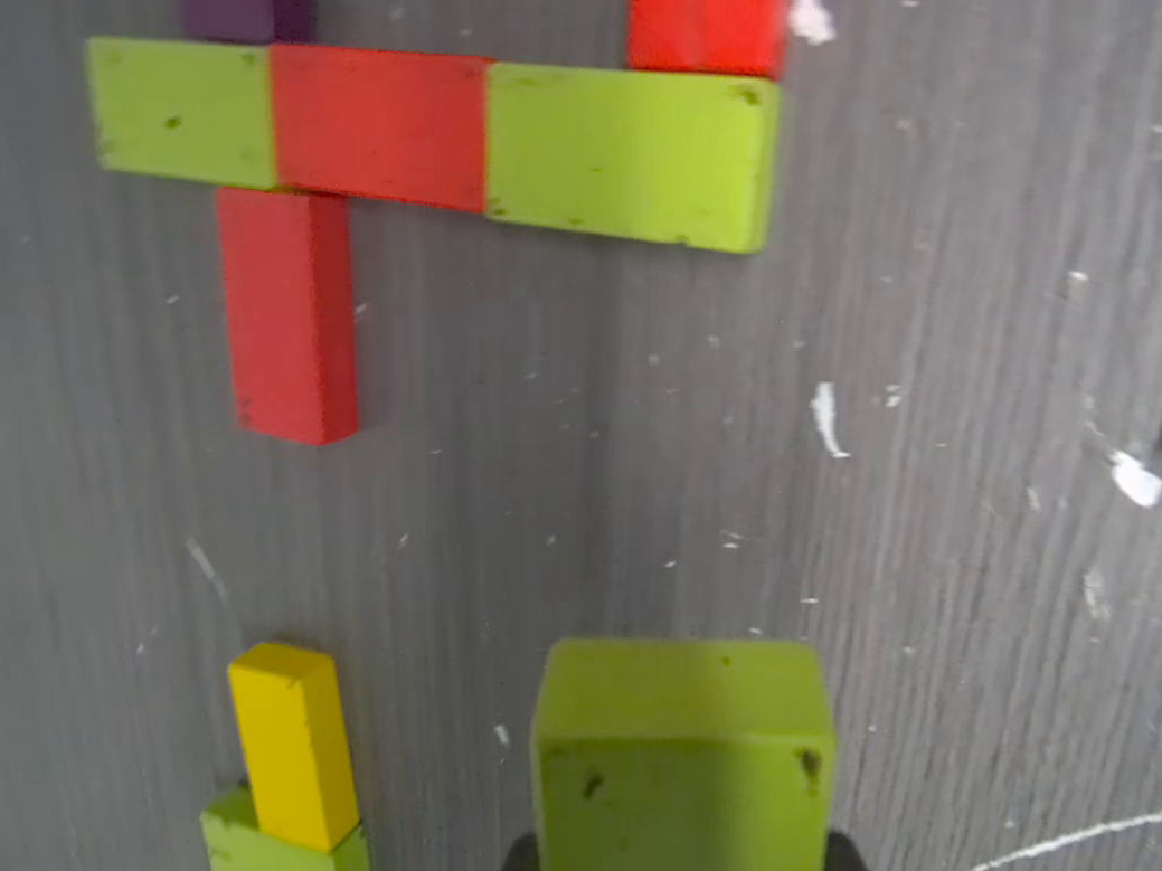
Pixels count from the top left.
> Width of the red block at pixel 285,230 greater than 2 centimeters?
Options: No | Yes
Yes
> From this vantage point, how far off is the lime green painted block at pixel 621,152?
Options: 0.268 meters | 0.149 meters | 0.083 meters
0.149 meters
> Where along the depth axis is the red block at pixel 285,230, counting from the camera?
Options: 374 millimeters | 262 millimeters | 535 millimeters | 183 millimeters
183 millimeters
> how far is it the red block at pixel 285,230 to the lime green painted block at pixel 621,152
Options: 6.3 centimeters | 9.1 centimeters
9.1 centimeters
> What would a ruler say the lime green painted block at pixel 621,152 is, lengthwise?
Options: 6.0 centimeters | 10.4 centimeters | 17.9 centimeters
6.0 centimeters
